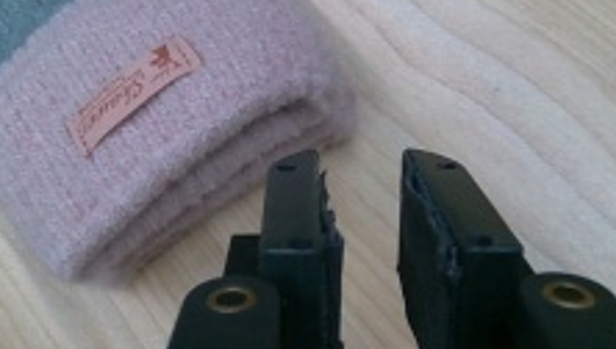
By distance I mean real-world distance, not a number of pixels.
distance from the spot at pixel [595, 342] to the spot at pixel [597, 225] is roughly 9.6 centimeters
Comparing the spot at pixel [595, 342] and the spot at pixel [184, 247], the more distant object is the spot at pixel [184, 247].
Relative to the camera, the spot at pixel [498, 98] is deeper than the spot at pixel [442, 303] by 8.1 centimeters.
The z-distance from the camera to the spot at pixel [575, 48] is 16.1 centimeters.
